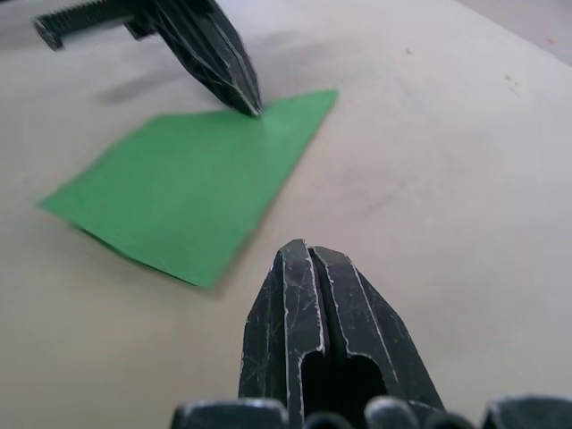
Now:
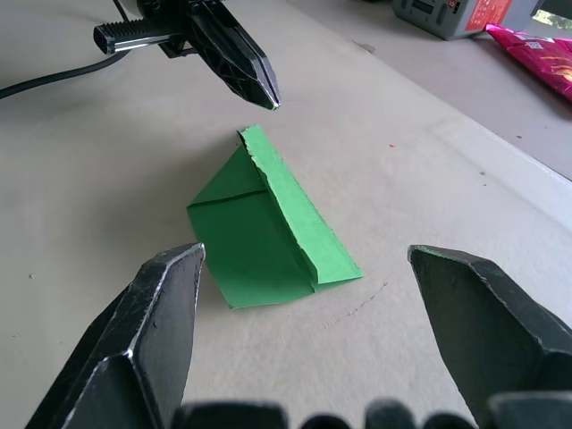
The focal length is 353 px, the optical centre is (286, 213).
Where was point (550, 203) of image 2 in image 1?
out of view
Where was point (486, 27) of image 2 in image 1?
out of view
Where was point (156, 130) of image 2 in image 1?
hidden
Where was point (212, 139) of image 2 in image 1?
hidden
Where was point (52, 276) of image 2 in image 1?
[31, 170]
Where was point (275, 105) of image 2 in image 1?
moved
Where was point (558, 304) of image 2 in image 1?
out of view
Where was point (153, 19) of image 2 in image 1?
moved
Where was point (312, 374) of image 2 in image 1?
hidden
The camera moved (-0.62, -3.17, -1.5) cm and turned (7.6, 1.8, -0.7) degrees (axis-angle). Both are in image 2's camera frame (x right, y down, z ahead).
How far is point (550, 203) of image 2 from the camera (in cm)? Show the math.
Match in image 1: out of view, so can't triangulate
Depth by eye ≈ 24.9 cm
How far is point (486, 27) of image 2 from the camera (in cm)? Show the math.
Match in image 1: out of view, so can't triangulate
Depth by eye ≈ 47.0 cm
